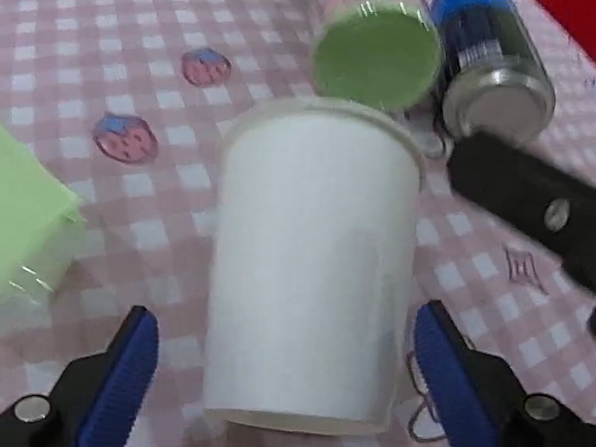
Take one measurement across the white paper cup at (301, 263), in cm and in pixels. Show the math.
True size ~ 5.8 cm
Edges: (214, 255), (410, 274)
Size in pixels = sqrt((410 - 214)**2 + (274 - 255)**2) = 197 px
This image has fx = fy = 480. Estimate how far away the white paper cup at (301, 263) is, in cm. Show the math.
Depth = focal length * true size / size in pixels = 480 * 5.8 / 197 = 14.1 cm
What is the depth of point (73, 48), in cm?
23.1
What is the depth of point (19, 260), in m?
0.109
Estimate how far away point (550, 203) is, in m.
0.087
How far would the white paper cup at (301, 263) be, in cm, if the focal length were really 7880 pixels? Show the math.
Depth = focal length * true size / size in pixels = 7880 * 5.8 / 197 = 232.0 cm
